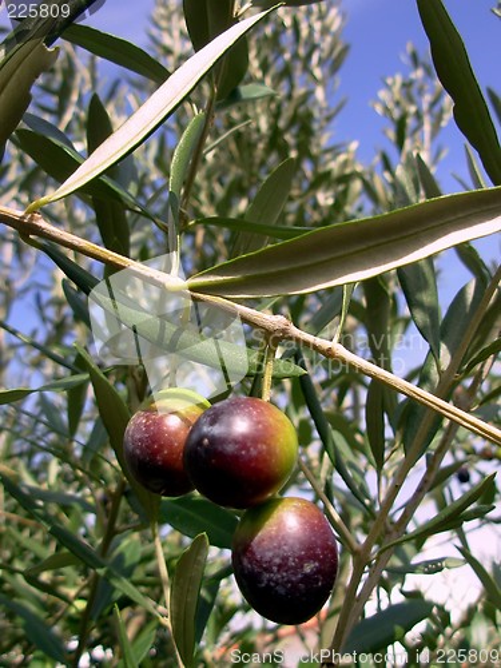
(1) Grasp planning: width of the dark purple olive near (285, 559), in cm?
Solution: 2 cm.
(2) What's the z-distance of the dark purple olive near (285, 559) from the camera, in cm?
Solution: 19 cm.
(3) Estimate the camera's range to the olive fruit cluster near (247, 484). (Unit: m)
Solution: 0.19 m.
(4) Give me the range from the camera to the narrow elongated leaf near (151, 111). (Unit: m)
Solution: 0.20 m.
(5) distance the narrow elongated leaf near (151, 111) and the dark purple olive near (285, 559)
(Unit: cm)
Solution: 8 cm.
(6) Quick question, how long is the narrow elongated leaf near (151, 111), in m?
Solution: 0.05 m.
